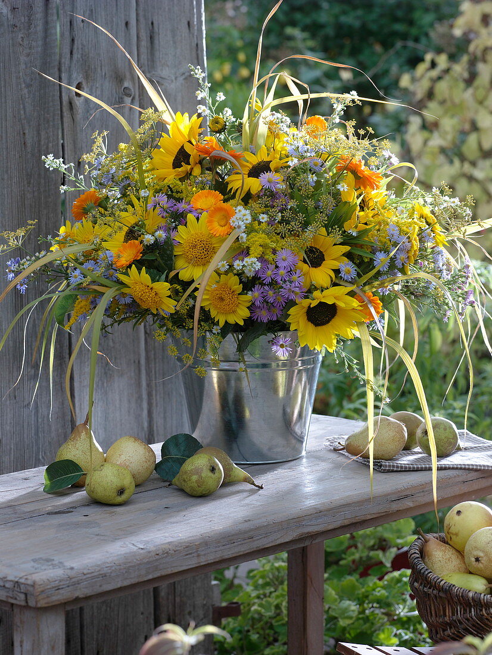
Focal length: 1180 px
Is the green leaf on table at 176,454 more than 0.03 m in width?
Yes.
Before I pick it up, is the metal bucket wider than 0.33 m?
No.
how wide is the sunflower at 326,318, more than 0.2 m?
No.
